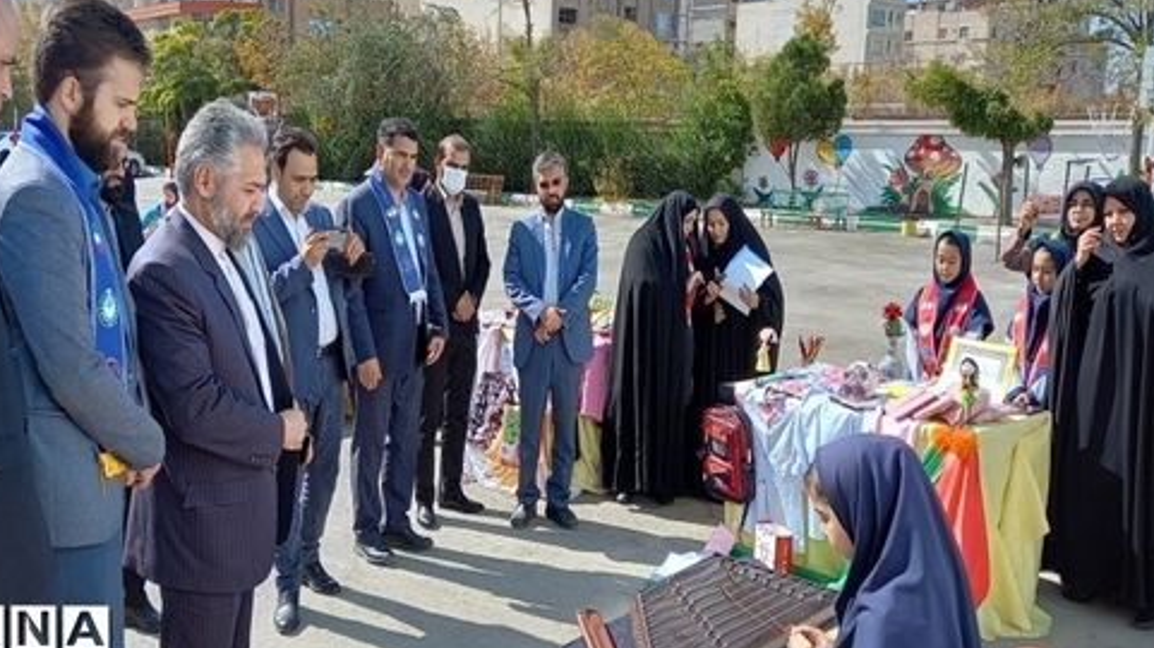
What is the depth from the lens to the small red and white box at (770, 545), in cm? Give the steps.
Opposite edges: (773, 523), (773, 571)
Physical size across the line of sight ≈ 18.9 cm
Size in pixels = 571 - 523 = 48 px
Focal length ≈ 1080 px
Distance = focal length * physical size / size in pixels = 1080 * 18.9 / 48 = 425.2 cm
